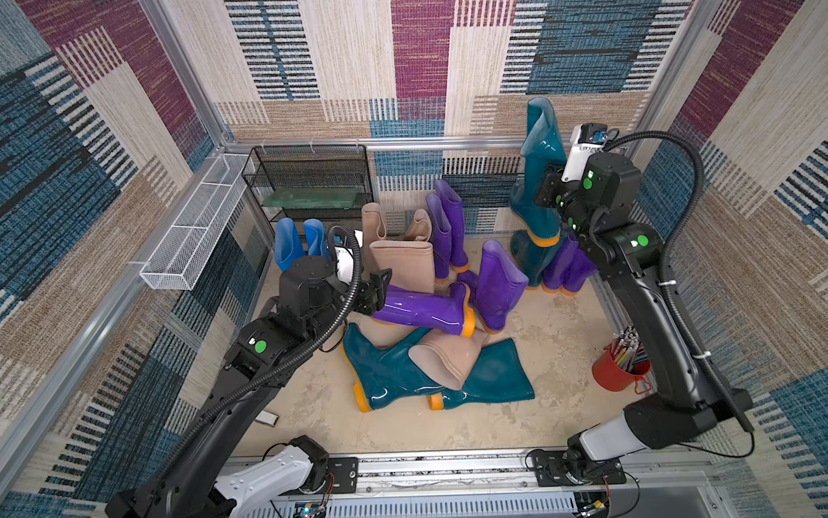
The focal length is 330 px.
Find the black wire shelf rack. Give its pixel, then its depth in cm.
(330, 184), 109.5 cm
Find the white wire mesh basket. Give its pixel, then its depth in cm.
(179, 258), 72.3 cm
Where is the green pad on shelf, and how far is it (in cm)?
(286, 197), 100.0 cm
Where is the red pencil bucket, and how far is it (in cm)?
(604, 367), 91.6 cm
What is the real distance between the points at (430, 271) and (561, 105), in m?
0.581
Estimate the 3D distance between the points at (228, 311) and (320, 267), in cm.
70.6
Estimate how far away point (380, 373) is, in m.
0.829
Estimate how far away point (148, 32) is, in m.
0.704
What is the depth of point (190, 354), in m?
0.818
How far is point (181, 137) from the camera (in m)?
0.801
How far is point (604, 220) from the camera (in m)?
0.457
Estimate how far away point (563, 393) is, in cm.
86.6
